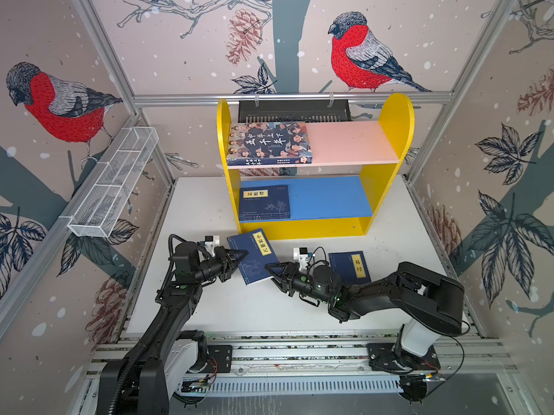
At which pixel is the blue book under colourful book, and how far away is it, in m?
(260, 203), 0.928 m
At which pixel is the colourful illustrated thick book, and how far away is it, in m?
(251, 143), 0.723 m
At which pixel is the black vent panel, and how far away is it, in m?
(267, 111), 0.955 m
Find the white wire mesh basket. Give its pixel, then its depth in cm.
(95, 215), 70.6 cm
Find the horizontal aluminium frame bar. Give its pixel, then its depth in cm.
(418, 96), 93.7 cm
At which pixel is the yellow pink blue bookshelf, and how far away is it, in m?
(351, 169), 1.252 m
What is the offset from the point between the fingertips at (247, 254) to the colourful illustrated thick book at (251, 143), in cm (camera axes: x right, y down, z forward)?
2.2, -33.5, -8.0
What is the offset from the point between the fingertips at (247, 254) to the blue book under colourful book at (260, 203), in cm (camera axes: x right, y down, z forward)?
3.4, -16.1, 12.6
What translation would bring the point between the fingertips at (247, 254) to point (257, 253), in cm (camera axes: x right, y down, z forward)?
3.2, -0.1, 0.0
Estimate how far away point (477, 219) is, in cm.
82.4
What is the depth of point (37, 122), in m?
0.602
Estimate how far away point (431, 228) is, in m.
1.099
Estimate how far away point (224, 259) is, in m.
0.709
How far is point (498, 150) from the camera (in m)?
0.747
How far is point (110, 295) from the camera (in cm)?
84.2
